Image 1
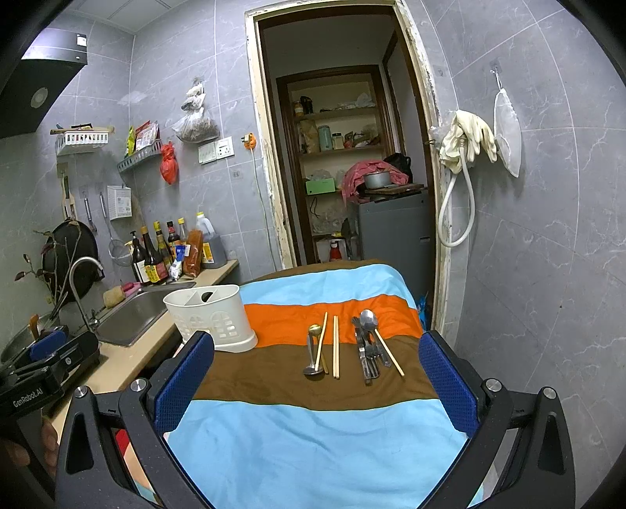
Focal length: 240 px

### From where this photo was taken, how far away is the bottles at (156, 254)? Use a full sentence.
The depth of the bottles at (156, 254) is 35.5 inches.

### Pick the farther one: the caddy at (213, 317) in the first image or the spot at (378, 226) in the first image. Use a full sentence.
Of the caddy at (213, 317) in the first image and the spot at (378, 226) in the first image, the more distant from the viewpoint is the spot at (378, 226) in the first image.

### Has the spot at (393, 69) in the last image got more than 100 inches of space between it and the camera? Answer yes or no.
No

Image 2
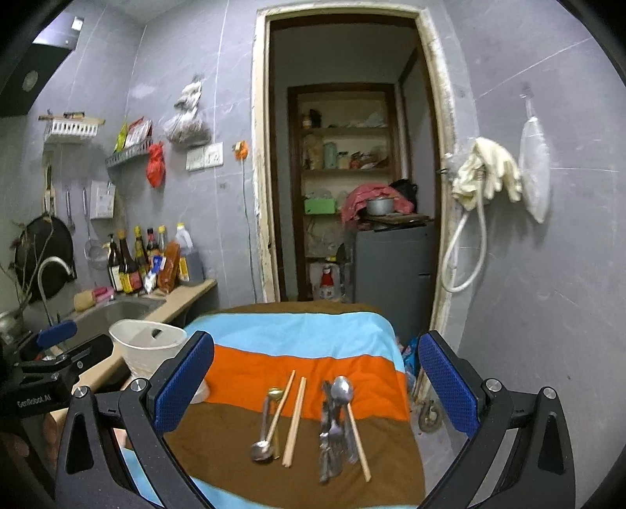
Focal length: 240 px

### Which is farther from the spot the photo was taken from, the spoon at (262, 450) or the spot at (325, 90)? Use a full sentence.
Ranking the spoon at (262, 450) and the spot at (325, 90) by depth, the farther comes out as the spot at (325, 90).

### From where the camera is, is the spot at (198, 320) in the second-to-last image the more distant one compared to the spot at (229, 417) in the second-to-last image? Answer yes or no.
Yes

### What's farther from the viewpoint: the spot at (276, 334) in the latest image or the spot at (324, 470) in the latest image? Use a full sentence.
Ranking the spot at (276, 334) in the latest image and the spot at (324, 470) in the latest image by depth, the farther comes out as the spot at (276, 334) in the latest image.

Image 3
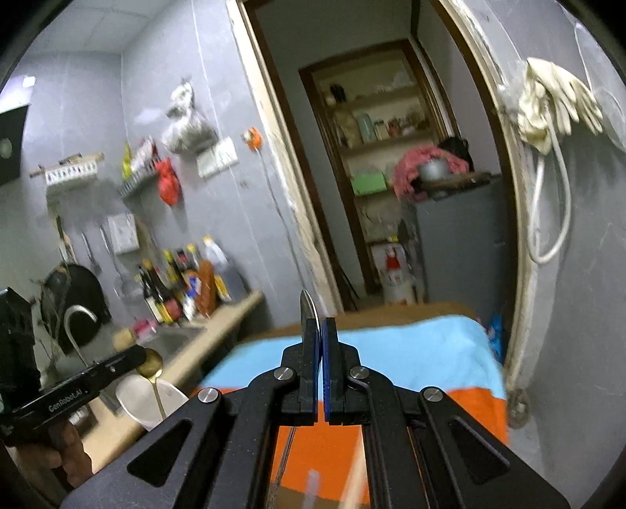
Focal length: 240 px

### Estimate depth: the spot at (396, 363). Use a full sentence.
The distance from the camera to the spot at (396, 363) is 13.4 inches.

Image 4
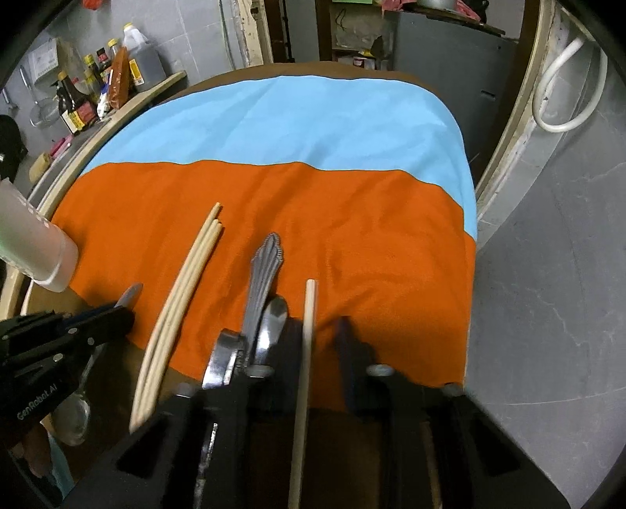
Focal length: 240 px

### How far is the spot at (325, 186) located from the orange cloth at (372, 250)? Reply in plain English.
Straight-line distance, the spot at (325, 186) to the orange cloth at (372, 250): 2.2 inches.

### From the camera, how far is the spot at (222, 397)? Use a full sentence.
In camera coordinates, the spot at (222, 397) has a depth of 2.6 inches.

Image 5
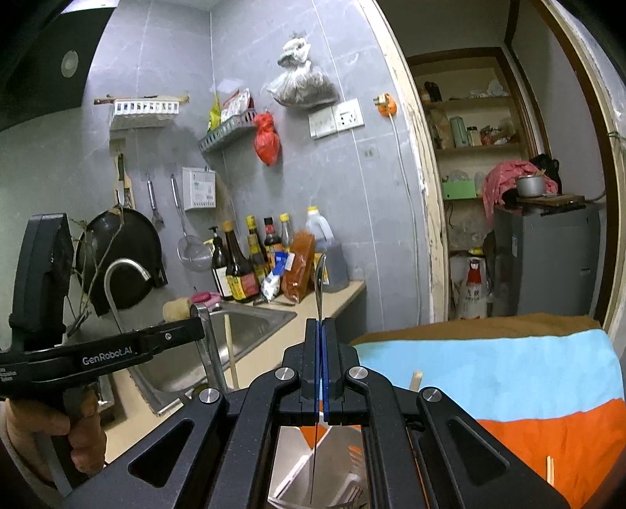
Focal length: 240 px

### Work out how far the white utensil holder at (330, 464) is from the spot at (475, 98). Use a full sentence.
The distance from the white utensil holder at (330, 464) to the spot at (475, 98) is 82.5 inches.

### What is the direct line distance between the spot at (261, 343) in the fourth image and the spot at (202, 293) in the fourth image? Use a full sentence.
Measured in 3D, the distance from the spot at (261, 343) in the fourth image to the spot at (202, 293) in the fourth image is 1.9 inches.

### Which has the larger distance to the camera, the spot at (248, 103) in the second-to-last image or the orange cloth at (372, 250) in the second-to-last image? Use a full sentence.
Between the orange cloth at (372, 250) in the second-to-last image and the spot at (248, 103) in the second-to-last image, the one that lies farther from the camera is the spot at (248, 103) in the second-to-last image.

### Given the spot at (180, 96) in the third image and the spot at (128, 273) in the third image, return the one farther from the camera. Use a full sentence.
Of the spot at (180, 96) in the third image and the spot at (128, 273) in the third image, the one with the larger depth is the spot at (128, 273) in the third image.

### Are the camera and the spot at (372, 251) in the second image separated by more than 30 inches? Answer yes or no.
Yes

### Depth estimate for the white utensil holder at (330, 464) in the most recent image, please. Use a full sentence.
The estimated depth of the white utensil holder at (330, 464) in the most recent image from the camera is 5.4 inches.

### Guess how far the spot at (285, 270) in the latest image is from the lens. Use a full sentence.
The estimated depth of the spot at (285, 270) in the latest image from the camera is 28.4 inches.

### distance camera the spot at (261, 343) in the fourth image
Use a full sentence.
The camera sees the spot at (261, 343) in the fourth image at a depth of 4.5 inches.

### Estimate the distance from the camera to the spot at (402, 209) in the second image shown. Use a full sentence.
From the look of it, the spot at (402, 209) in the second image shown is 64.0 inches from the camera.

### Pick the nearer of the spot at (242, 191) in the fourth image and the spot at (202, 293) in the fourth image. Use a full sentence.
Of the spot at (242, 191) in the fourth image and the spot at (202, 293) in the fourth image, the lower depth value goes to the spot at (202, 293) in the fourth image.

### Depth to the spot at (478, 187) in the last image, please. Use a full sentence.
Relative to the camera, the spot at (478, 187) in the last image sits at a depth of 57.2 inches.

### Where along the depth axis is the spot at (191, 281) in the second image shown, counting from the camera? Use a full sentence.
The range from the camera to the spot at (191, 281) in the second image shown is 33.9 inches.

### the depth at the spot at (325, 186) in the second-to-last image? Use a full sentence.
Relative to the camera, the spot at (325, 186) in the second-to-last image sits at a depth of 6.2 inches.

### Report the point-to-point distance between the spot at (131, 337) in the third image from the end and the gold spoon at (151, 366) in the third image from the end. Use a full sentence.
As the crow flies, the spot at (131, 337) in the third image from the end to the gold spoon at (151, 366) in the third image from the end is 31.6 inches.

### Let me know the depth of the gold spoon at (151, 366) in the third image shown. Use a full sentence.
Along the camera's viewing axis, the gold spoon at (151, 366) in the third image shown is 6.3 inches out.

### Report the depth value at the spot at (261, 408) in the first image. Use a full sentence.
The camera is separated from the spot at (261, 408) in the first image by 12.1 inches.

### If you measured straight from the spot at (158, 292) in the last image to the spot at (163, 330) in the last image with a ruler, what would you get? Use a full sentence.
The distance from the spot at (158, 292) in the last image to the spot at (163, 330) in the last image is 27.4 inches.

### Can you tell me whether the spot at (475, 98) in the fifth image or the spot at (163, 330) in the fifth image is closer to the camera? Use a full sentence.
Checking the spot at (475, 98) in the fifth image against the spot at (163, 330) in the fifth image, the one with less depth is the spot at (163, 330) in the fifth image.

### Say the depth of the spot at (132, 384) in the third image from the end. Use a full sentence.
The picture puts the spot at (132, 384) in the third image from the end at a depth of 10.5 inches.

